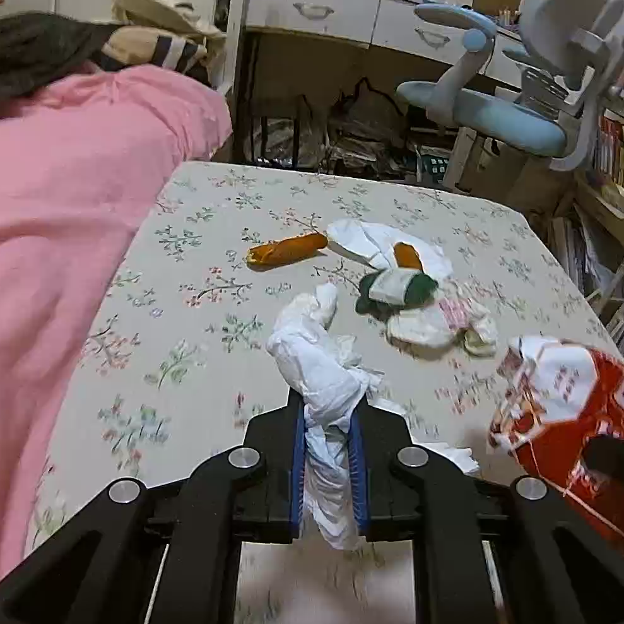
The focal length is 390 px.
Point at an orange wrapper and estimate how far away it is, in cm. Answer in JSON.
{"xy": [276, 253], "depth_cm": 33.4}
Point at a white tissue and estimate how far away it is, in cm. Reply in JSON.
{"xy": [370, 242], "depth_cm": 37.6}
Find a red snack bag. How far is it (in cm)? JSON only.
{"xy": [570, 393], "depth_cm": 14.4}
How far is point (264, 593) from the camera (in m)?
0.138
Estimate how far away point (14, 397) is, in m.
0.169
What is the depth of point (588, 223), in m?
0.892
